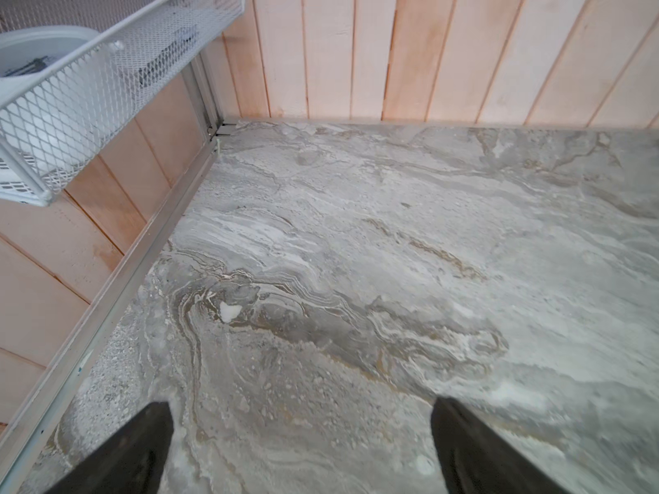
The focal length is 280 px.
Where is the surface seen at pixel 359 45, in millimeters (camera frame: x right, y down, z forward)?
(38, -251, 379)

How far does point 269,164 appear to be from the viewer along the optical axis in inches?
14.31

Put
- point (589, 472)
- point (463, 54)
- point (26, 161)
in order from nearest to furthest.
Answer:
1. point (26, 161)
2. point (589, 472)
3. point (463, 54)

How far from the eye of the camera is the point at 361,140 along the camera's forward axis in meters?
0.39

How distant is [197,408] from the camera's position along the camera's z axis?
194mm

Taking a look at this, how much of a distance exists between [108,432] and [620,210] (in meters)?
0.49

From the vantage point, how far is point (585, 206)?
30.6cm

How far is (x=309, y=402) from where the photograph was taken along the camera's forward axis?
19.9 cm

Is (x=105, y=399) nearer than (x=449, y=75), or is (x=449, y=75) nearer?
(x=105, y=399)

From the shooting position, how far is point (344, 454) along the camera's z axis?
18.1 centimetres

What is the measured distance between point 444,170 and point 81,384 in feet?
1.35

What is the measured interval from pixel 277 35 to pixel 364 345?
0.39m

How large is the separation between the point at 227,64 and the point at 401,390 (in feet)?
1.50

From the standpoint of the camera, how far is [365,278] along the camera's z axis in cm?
25.9

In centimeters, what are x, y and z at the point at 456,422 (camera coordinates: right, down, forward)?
(3.7, 4.9, 8.5)

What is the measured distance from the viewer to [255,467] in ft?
0.57

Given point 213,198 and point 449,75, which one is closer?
point 213,198
